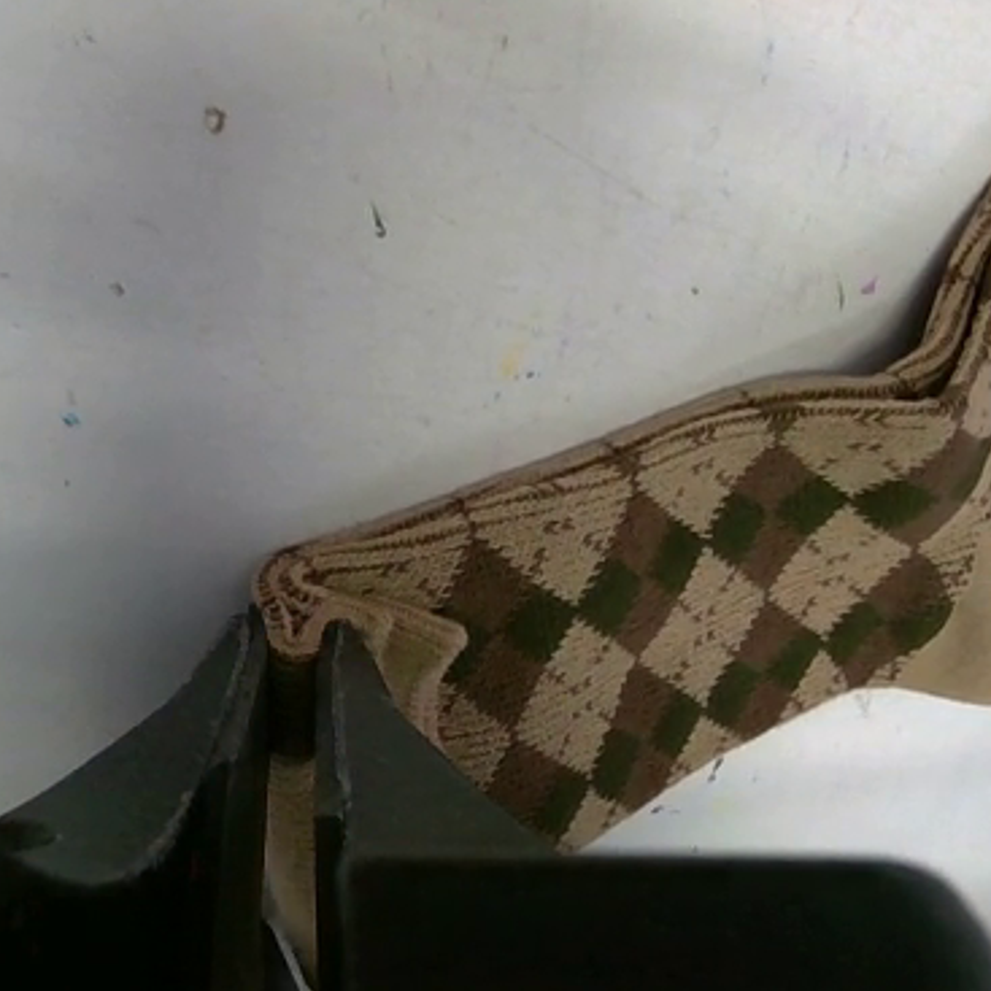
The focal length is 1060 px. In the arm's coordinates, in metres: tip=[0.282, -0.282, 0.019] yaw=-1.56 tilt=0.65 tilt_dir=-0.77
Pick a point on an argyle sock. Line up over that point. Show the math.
Argyle sock: pixel (611, 611)
Going straight down, the gripper lands at: (270, 610)
Error right in the picture ≈ 0.060 m
Error up in the picture ≈ -0.013 m
Picture right, in the arm's axes = (cos(yaw), sin(yaw)) = (cos(-1.56), sin(-1.56)) = (0.011, -1.000)
Picture up, in the arm's axes = (-sin(yaw), cos(yaw)) = (1.000, 0.011)
Move = error right · picture right + error up · picture up = 0.060 · (0.011, -1.000) + (-0.013) · (1.000, 0.011) = (-0.012, -0.060) m
New position = tip + move = (0.282, -0.282) + (-0.012, -0.060) = (0.270, -0.342) m
Distance to move = √((-0.012)² + (-0.060)²) = 0.061 m
Lined up already (within 0.02 m)? 0.061 ≥ 0.02, so no
